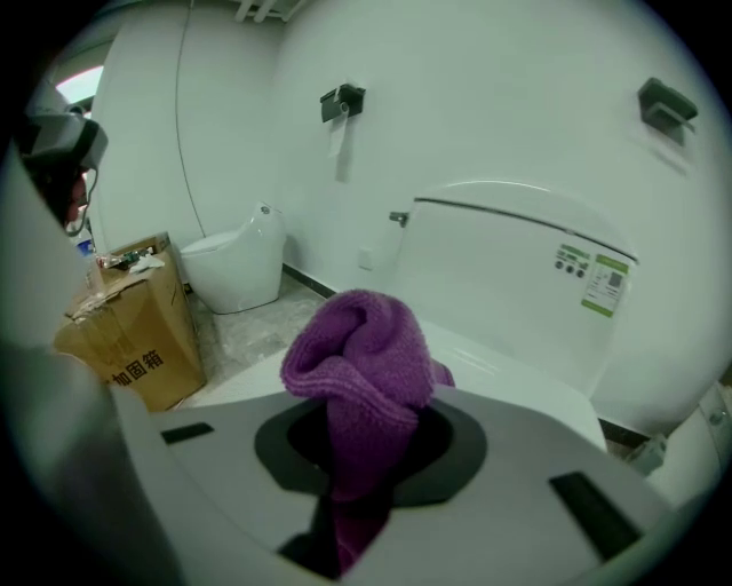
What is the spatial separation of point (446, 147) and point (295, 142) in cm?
94.9

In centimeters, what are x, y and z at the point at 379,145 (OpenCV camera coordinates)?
(3.9, -56.3, 55.1)

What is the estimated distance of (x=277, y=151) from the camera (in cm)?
98.5

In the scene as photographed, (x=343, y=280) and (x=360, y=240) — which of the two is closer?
(x=360, y=240)

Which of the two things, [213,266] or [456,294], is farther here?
[213,266]

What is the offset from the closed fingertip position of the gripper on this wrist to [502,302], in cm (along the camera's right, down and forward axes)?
(19.9, -3.7, 10.5)

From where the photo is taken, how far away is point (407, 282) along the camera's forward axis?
296 mm

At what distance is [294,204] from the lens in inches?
41.05

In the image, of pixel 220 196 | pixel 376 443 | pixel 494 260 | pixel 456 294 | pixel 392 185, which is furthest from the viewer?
pixel 220 196

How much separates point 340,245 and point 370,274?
9.23 inches

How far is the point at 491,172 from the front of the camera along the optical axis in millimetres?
366

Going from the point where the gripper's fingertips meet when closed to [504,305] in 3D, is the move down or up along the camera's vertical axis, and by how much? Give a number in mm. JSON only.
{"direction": "up", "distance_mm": 34}

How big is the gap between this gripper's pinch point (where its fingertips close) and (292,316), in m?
0.953

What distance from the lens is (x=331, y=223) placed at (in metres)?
0.876

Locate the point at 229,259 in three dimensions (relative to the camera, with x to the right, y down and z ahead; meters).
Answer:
(-0.747, -0.172, 0.767)

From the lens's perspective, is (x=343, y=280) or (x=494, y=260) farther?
(x=343, y=280)

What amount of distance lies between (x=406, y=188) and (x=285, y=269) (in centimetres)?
126.1

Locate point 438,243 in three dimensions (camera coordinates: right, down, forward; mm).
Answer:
(109, -76, 254)

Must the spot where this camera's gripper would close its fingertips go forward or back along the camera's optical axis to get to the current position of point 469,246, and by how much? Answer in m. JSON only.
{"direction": "forward", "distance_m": 0.122}

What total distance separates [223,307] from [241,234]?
1.519 ft

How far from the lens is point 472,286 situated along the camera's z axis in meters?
0.235

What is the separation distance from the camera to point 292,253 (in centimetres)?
128.1

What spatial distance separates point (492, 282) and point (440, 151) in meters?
0.479

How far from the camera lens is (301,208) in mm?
1009

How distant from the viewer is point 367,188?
66.0cm

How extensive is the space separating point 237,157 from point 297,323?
54.94 inches

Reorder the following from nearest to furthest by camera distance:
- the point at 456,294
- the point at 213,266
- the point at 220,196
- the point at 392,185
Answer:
the point at 456,294
the point at 392,185
the point at 213,266
the point at 220,196
